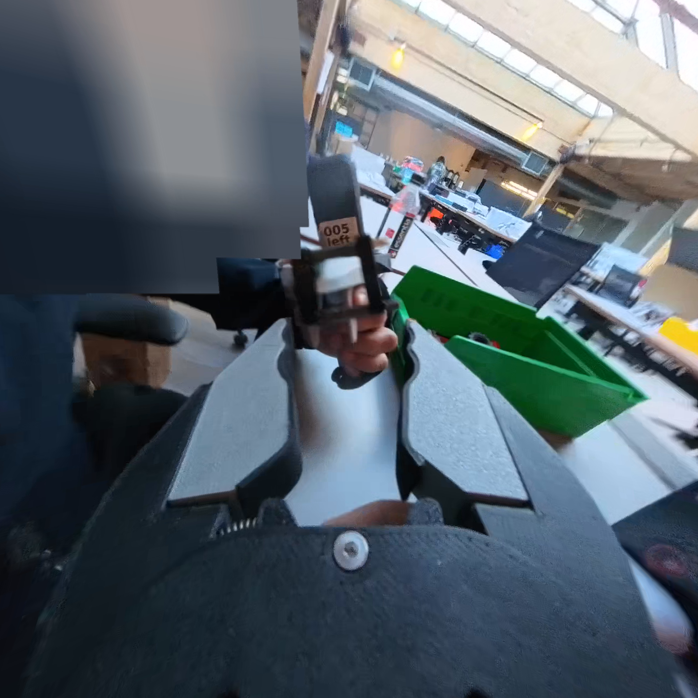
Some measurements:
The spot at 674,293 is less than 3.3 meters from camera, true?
Yes
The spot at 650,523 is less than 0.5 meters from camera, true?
Yes
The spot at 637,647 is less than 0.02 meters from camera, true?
No
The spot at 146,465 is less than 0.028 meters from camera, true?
No
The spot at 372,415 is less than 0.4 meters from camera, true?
Yes
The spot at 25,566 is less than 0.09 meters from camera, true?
No
